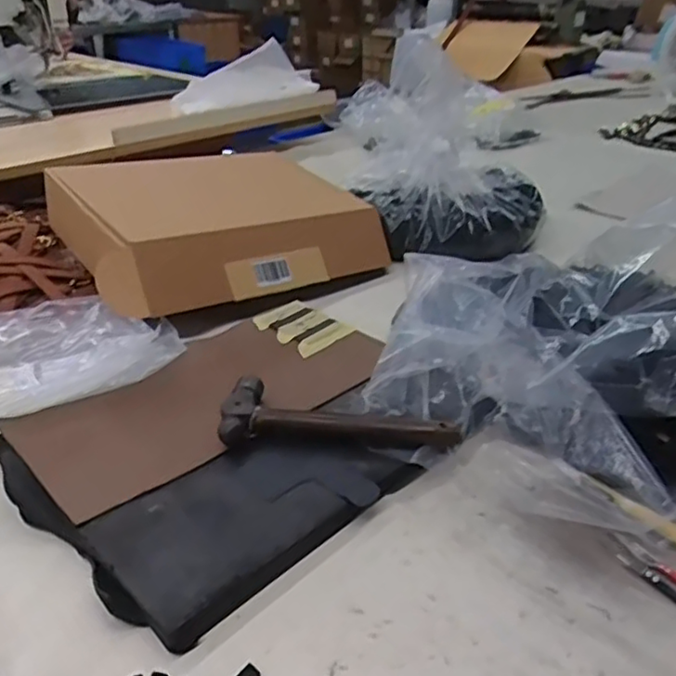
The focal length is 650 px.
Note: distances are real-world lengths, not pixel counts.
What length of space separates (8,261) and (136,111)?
78.3cm

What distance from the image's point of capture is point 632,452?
510 millimetres

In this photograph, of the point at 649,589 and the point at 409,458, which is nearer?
the point at 649,589

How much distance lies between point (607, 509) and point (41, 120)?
1.368 m

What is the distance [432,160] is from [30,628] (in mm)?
854

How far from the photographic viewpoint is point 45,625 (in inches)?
15.80

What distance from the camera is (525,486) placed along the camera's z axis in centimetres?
52.6

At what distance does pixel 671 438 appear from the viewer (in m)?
0.589

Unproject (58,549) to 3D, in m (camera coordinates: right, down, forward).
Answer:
(-0.199, 0.150, 0.460)

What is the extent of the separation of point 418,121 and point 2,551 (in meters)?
0.876

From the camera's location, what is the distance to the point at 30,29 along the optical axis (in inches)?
64.93

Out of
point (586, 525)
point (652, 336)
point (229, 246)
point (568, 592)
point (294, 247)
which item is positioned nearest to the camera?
point (568, 592)

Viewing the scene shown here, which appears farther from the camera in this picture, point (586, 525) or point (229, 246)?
point (229, 246)

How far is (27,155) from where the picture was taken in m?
1.294

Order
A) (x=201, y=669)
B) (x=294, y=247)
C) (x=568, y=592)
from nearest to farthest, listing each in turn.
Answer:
(x=201, y=669)
(x=568, y=592)
(x=294, y=247)

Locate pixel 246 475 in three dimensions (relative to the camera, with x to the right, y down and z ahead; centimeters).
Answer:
(-7.2, 10.8, 50.7)

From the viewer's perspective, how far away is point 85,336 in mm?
677

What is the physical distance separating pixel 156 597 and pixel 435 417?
0.895 ft

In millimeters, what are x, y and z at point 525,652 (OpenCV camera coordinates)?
(112, 189, 389)

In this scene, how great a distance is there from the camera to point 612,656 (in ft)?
1.276

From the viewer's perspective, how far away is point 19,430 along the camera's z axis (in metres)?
0.535

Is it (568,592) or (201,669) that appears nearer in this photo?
(201,669)

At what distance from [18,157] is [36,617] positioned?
3.669 feet
